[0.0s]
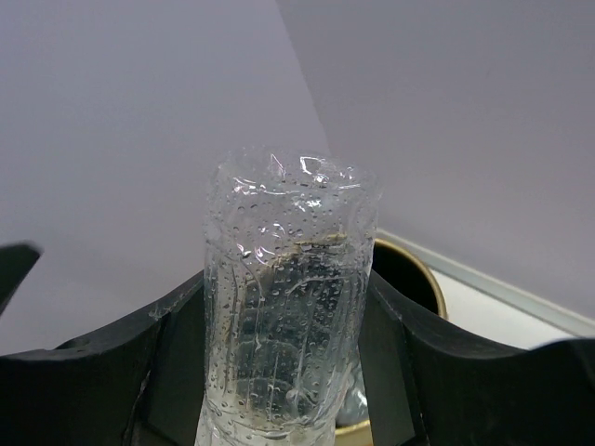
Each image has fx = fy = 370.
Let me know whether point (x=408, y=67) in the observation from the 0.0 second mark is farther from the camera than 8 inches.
yes
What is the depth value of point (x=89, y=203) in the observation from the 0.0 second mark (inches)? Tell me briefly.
Roughly 20.5 inches from the viewpoint.
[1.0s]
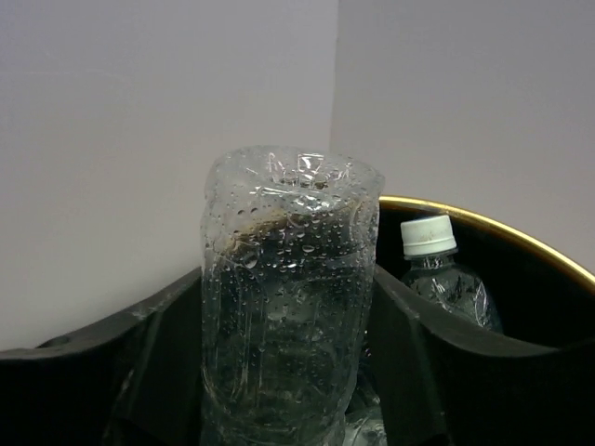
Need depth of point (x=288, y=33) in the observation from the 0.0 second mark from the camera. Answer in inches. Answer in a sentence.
The depth is 24.8 inches.
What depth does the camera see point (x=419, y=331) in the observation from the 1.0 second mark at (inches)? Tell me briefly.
About 3.2 inches.
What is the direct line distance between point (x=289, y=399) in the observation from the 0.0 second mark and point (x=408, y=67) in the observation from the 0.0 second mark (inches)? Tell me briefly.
Around 18.9 inches.
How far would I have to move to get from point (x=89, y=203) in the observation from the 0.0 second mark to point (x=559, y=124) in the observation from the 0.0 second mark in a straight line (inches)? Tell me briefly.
Around 23.6 inches, point to point.
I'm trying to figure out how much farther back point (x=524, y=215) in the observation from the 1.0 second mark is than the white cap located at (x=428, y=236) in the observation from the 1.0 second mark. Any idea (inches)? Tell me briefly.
by 7.9 inches
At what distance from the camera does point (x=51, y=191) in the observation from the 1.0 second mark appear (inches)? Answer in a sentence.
I'd estimate 14.2 inches.
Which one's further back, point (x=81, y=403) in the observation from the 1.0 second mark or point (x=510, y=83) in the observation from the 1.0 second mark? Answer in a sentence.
Point (x=510, y=83) in the observation from the 1.0 second mark, it's more distant.
